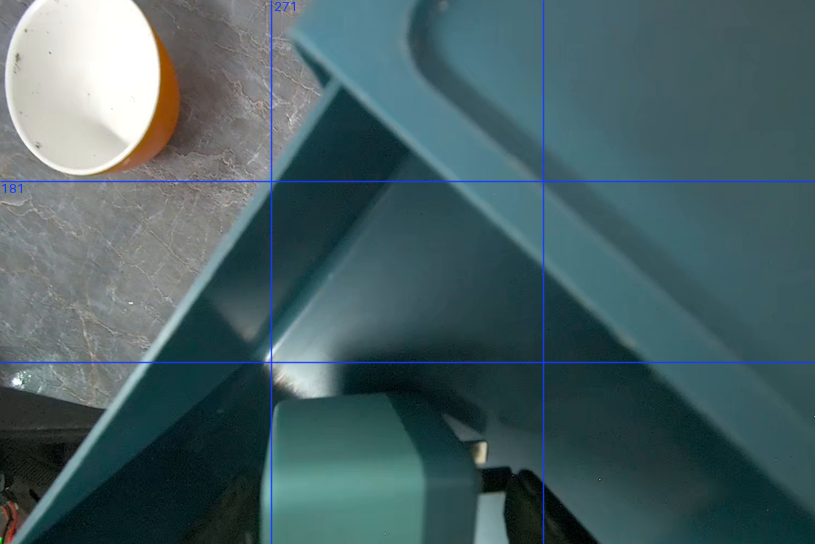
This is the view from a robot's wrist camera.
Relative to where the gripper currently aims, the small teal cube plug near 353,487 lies 0.6 centimeters left and 2.4 centimeters up.
